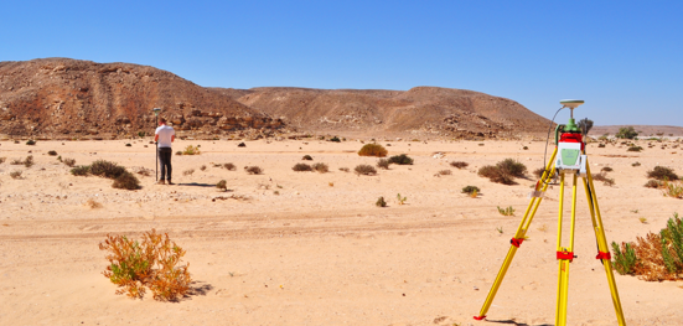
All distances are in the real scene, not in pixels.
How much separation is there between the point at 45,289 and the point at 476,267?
5.46 meters

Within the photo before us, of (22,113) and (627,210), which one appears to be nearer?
(627,210)

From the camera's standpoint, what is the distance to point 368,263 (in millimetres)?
6968

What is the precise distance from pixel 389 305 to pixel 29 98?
2593 inches

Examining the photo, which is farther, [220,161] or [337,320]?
[220,161]

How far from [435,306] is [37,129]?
192 ft

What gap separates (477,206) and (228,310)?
8210mm

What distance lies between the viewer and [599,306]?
5.19 meters

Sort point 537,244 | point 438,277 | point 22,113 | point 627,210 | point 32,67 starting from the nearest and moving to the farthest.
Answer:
point 438,277 → point 537,244 → point 627,210 → point 22,113 → point 32,67

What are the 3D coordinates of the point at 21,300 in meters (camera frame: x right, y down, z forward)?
(-3.39, 1.46, 5.08)

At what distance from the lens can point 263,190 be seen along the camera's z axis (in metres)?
13.4

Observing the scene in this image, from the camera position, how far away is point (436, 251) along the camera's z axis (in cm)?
773

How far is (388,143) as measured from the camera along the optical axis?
4641 cm

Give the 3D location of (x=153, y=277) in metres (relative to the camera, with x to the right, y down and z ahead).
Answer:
(-2.13, 1.29, 5.46)

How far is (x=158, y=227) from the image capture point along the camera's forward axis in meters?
8.75

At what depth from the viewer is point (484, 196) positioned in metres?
13.4

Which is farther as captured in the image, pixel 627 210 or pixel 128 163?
pixel 128 163

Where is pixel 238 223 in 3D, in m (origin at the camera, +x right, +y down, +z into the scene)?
(-1.97, 1.17, 9.29)

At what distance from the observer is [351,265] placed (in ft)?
22.3

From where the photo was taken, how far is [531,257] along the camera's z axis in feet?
24.4

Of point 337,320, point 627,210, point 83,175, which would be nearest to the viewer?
point 337,320

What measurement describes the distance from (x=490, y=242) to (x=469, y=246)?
537 millimetres

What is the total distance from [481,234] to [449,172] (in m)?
8.80
